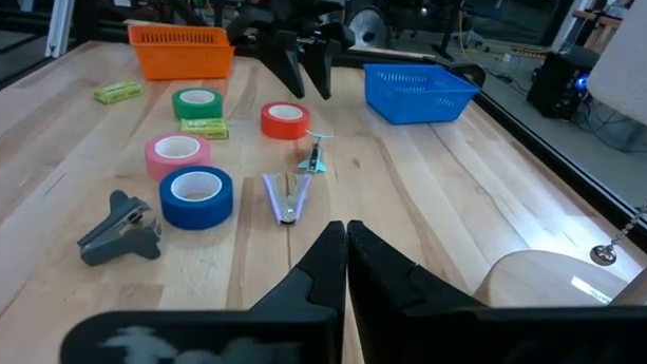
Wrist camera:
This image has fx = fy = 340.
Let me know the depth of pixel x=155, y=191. About 315 mm.
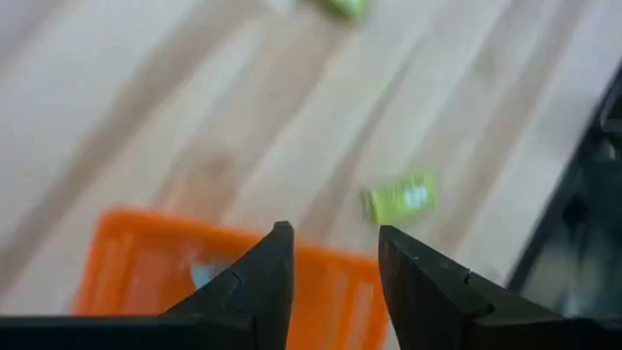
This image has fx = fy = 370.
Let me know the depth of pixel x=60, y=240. About 223 mm.
